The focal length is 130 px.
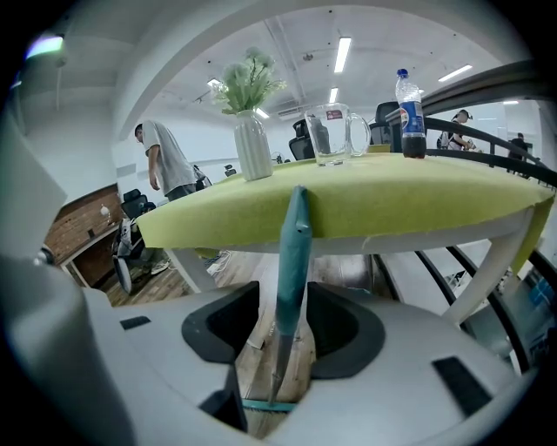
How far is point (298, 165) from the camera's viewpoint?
37.6 cm

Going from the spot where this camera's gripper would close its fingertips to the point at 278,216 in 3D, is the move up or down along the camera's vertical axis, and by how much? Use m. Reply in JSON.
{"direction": "up", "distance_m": 0.054}

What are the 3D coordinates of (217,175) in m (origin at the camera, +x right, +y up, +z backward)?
(-2.155, 1.410, -3.945)

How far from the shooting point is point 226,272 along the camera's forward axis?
1.110 meters

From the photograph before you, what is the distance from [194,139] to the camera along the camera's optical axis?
9.785 ft

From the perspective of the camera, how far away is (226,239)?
10.5cm

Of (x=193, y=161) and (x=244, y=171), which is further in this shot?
(x=193, y=161)

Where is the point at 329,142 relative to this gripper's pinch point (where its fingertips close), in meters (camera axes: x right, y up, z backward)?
(0.082, 0.175, -0.081)

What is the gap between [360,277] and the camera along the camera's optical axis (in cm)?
78.4

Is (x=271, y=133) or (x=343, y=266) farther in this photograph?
(x=271, y=133)

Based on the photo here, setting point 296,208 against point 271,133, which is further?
point 271,133

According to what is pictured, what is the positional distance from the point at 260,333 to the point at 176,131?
4.244 m

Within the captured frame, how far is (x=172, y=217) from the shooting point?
0.138 meters

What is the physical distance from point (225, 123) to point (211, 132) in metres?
0.916

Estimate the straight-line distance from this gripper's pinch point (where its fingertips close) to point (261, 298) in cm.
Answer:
86.8

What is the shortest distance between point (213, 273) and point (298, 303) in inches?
52.22

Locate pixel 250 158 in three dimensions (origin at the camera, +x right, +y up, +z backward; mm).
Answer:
(-56, 103, -212)

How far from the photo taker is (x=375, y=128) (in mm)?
801

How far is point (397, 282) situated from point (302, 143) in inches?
53.59

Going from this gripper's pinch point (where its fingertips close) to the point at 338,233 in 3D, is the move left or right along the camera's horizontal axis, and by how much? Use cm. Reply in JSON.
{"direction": "right", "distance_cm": 4.5}

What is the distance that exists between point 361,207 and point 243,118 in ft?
0.790

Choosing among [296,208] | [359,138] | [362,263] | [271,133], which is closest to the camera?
[296,208]

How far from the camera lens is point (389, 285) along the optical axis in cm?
61.5

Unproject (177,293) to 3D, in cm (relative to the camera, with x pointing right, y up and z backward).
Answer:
(-95.3, -68.1, -91.2)

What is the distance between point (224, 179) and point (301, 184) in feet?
1.471

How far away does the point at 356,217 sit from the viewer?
0.069 m

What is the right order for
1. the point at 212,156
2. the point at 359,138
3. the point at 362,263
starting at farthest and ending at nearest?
the point at 212,156
the point at 362,263
the point at 359,138
